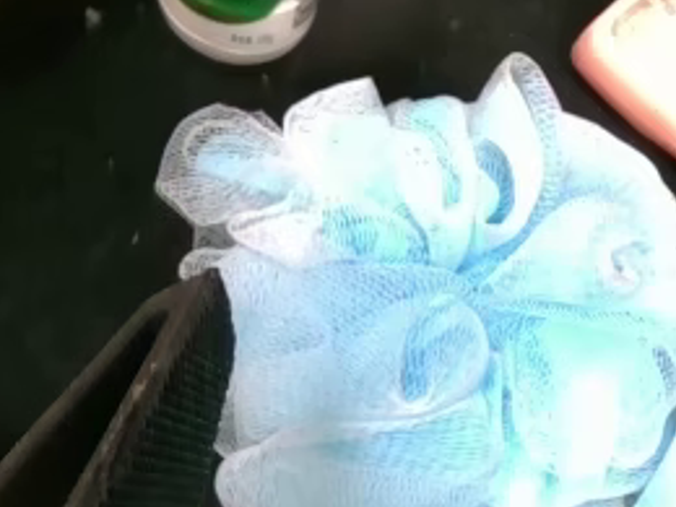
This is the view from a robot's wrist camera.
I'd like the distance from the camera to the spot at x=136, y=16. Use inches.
I'd estimate 11.6 inches.
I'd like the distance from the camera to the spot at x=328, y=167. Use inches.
I'd estimate 7.5 inches.
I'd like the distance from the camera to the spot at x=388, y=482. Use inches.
I'd estimate 6.8 inches.
